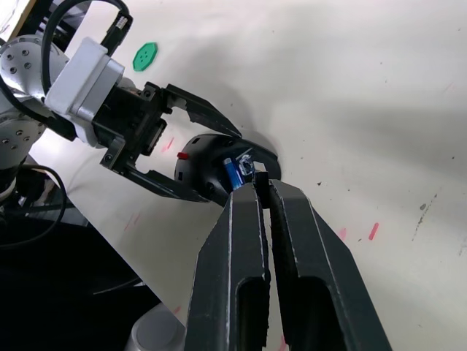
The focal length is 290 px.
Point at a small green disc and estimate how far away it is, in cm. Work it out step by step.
Pixel: (145, 55)
Opposite edges: (137, 72), (152, 42)
Apparent size = sqrt((152 - 137)**2 + (72 - 42)**2) = 34 px
Real size ~ 5.0 cm
Depth = focal length * real size / apparent size = 290 * 5.0 / 34 = 42.6 cm
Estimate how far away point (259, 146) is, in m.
0.23
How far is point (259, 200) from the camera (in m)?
0.08
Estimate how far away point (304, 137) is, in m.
0.23
